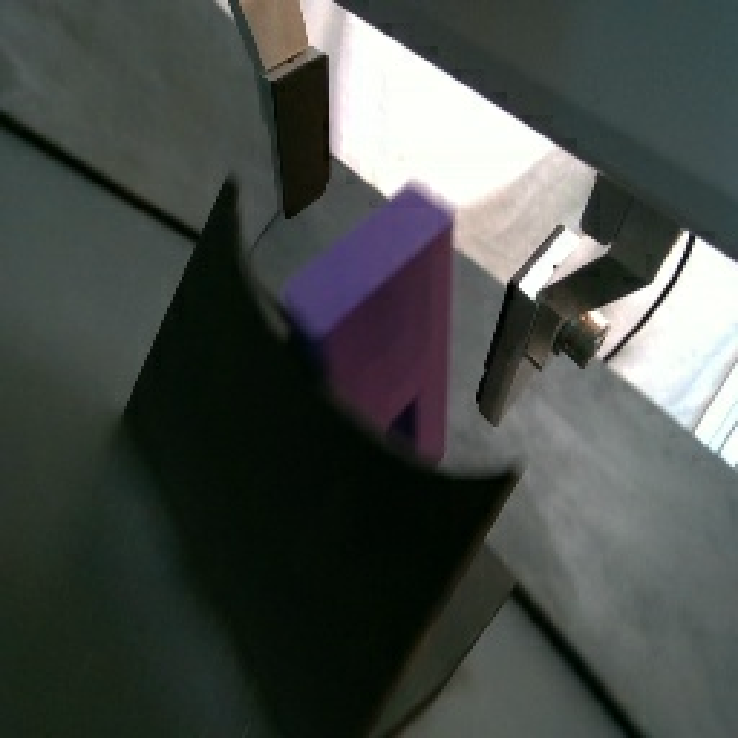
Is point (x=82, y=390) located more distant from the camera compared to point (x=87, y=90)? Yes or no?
no
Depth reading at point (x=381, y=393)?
~15 cm
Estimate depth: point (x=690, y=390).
~46 cm
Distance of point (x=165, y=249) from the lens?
~35 cm
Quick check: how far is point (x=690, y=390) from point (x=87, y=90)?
~59 cm
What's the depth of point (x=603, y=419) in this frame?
~37 cm
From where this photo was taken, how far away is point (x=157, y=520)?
~14 cm
